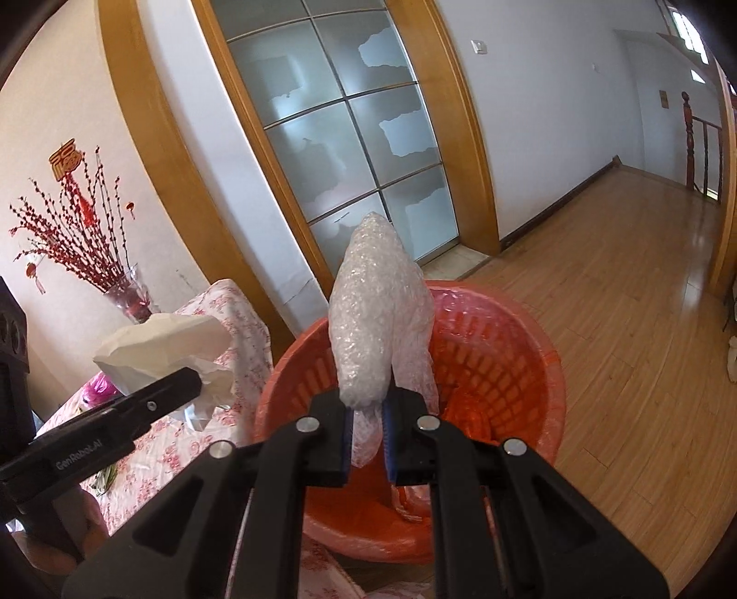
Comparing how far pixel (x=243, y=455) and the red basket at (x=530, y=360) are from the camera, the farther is the red basket at (x=530, y=360).
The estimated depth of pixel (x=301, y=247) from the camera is 1.031 m.
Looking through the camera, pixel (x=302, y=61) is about 0.930 m away.
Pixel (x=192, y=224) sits 0.805 m from the camera.
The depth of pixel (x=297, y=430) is 0.075 m.
